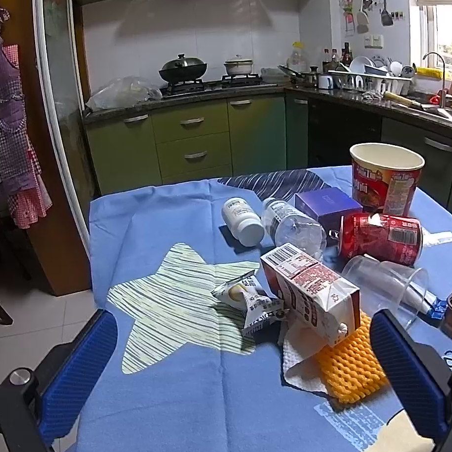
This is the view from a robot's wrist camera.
> To slide the white pill bottle near <243, 221> toward the noodle cup, which way should I push it, left or right, from the camera's view?
right
> Looking at this photo directly, which side of the picture is the purple box near <327, 206> on, right or left?
right
> Someone sees this photo directly on a screen. Which half, left or right, should they look at to find the noodle cup?
right
